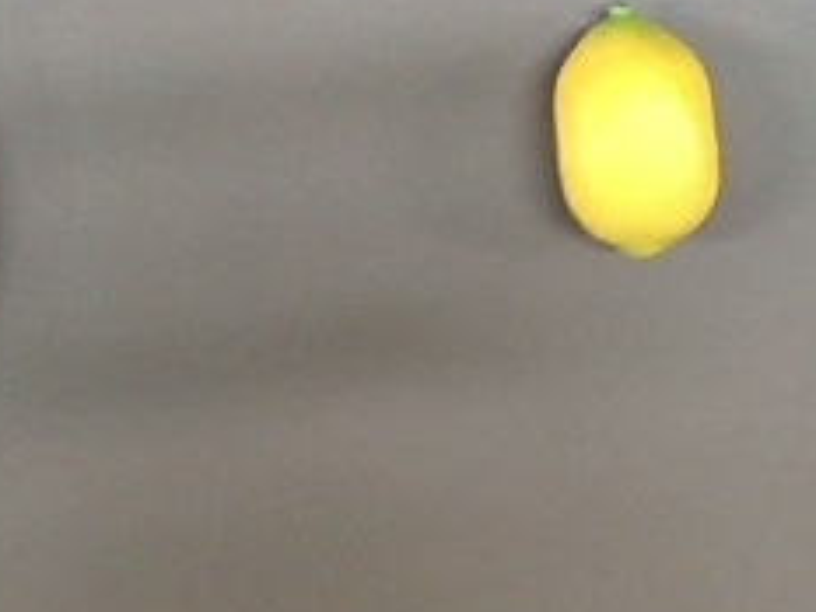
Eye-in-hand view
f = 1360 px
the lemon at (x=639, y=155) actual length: 3.6 inches
